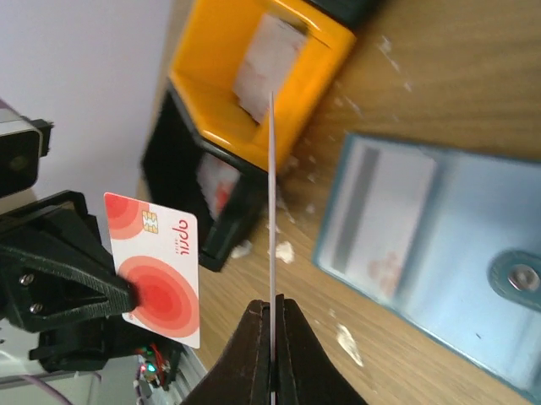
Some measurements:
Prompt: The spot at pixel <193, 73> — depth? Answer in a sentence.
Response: The range from the camera to the spot at pixel <193, 73> is 36.0 centimeters.

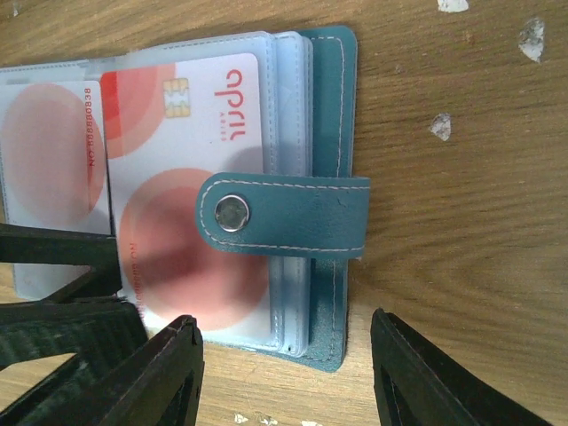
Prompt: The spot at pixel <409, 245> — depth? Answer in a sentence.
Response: The range from the camera to the spot at pixel <409, 245> is 10.0 centimeters.

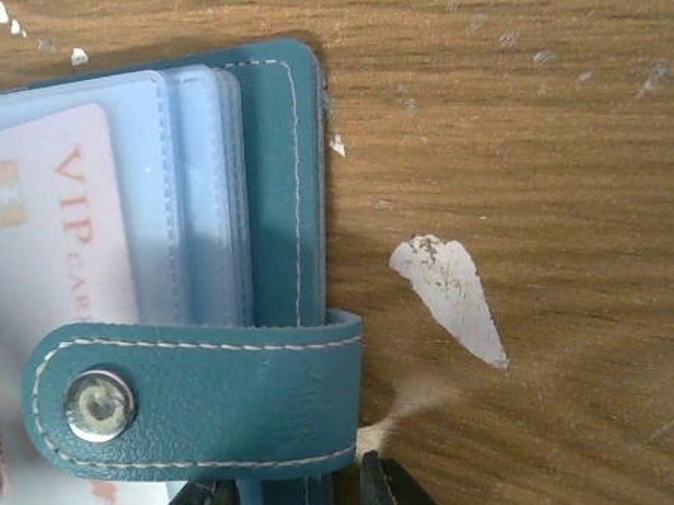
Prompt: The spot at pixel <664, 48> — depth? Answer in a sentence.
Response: The range from the camera to the spot at pixel <664, 48> is 7.5 centimeters.

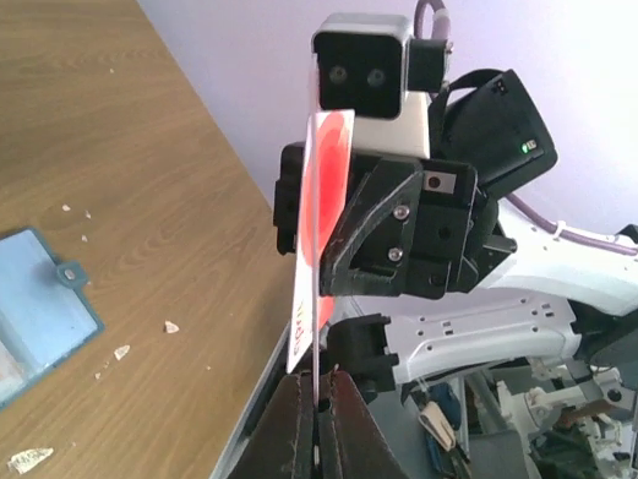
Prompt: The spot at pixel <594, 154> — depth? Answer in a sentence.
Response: The range from the camera to the spot at pixel <594, 154> is 67.9 centimeters.

